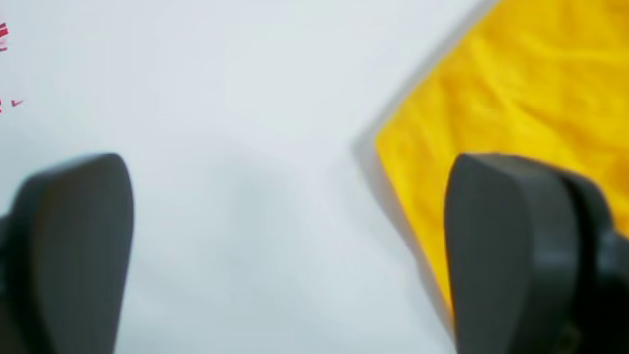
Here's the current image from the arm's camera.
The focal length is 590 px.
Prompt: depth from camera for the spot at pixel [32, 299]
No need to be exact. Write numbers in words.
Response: eight centimetres

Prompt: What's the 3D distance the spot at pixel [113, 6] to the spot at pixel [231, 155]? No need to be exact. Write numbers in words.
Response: ten centimetres

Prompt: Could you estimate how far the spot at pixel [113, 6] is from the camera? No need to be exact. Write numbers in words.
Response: twenty-eight centimetres

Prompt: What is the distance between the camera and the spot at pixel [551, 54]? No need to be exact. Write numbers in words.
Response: twenty-one centimetres

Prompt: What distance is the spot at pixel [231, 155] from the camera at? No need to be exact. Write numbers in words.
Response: twenty-five centimetres

